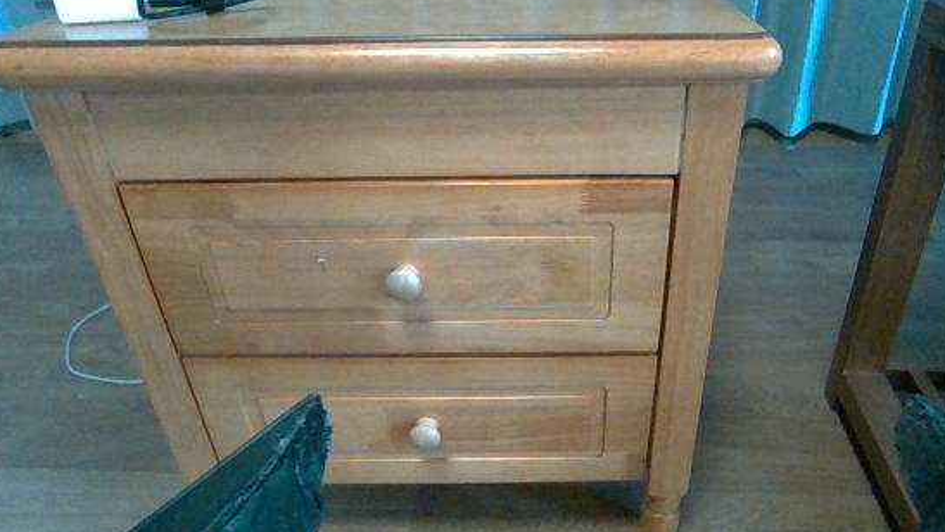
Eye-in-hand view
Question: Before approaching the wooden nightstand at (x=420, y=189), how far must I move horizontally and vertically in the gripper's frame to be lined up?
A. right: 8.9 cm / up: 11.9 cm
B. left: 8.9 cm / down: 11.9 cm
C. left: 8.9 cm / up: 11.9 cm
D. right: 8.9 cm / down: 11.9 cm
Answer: B.

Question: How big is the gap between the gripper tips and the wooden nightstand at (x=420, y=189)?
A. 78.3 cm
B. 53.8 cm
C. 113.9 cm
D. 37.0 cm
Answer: D.

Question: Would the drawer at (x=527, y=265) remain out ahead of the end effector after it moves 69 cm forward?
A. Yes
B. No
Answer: B.

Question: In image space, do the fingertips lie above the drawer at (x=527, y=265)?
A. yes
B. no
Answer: B.

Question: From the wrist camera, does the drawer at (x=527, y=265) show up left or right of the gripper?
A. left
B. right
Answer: A.

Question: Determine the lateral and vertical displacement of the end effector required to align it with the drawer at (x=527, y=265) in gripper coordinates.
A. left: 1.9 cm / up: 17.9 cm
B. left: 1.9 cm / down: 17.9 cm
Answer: B.

